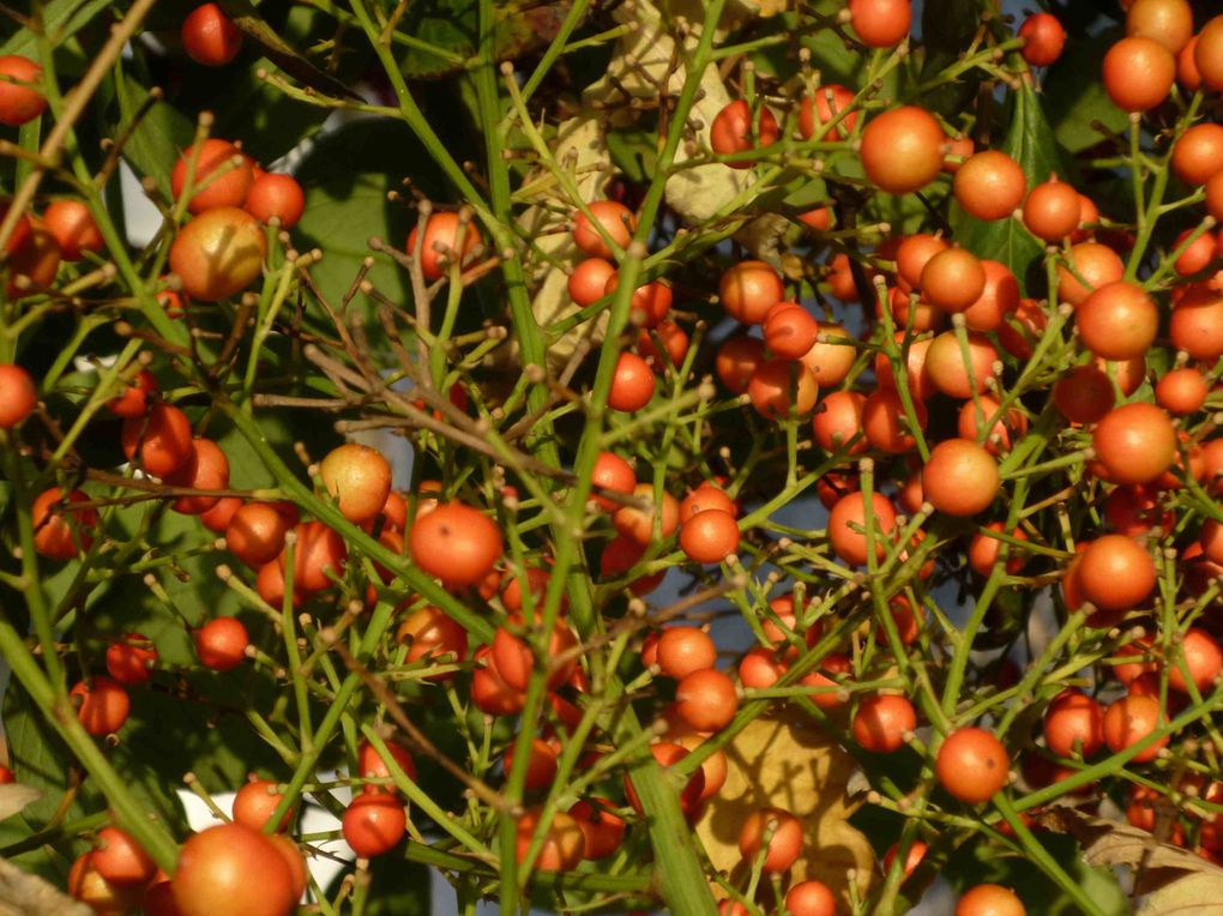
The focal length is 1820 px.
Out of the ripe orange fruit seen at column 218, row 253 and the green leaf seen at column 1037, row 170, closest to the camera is the ripe orange fruit.
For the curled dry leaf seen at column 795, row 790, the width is 1.8 cm.
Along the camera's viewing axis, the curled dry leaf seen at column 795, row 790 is 19.6 cm out.
